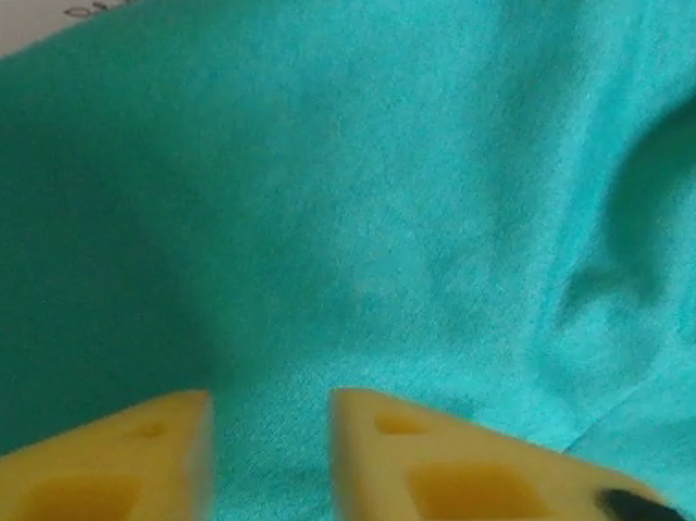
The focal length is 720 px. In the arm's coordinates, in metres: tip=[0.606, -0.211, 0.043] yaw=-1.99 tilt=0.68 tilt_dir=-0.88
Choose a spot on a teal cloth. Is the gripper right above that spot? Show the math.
Teal cloth: at (480, 156)
Where the gripper would land: (256, 410)
Gap right in the picture ~ 0.035 m
Gap up in the picture ~ 0.036 m
Picture right, in the arm's axes = (cos(yaw), sin(yaw)) = (cos(-1.99), sin(-1.99)) = (-0.407, -0.913)
Picture up, in the arm's axes = (-sin(yaw), cos(yaw)) = (0.913, -0.407)
Move = gap right * picture right + gap up * picture up = 0.035 * (-0.407, -0.913) + 0.036 * (0.913, -0.407) = (0.019, -0.047) m
New position = tip + move = (0.606, -0.211) + (0.019, -0.047) = (0.625, -0.258) m
Distance to move = sqrt(0.019**2 + (-0.047)**2) = 0.051 m
Lined up (within 0.02 m)? 0.051 >= 0.02, so no
